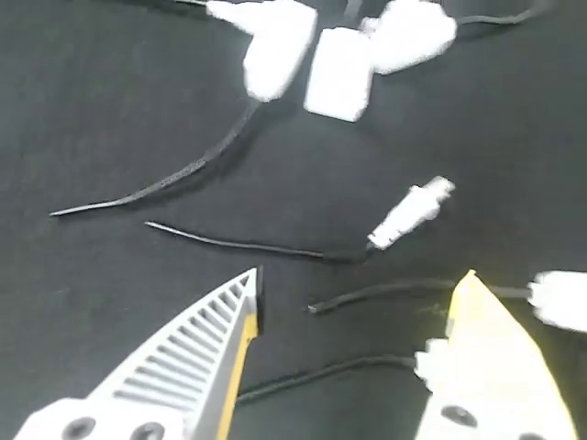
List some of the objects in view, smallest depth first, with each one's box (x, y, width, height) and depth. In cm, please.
white connector with cable: [528, 271, 59, 62], 23.0 cm
white connector with cable: [369, 176, 86, 74], 23.3 cm
white connector with cable: [205, 0, 112, 103], 23.5 cm
white plastic block: [305, 28, 67, 94], 24.1 cm
white plastic block: [361, 0, 96, 74], 25.2 cm

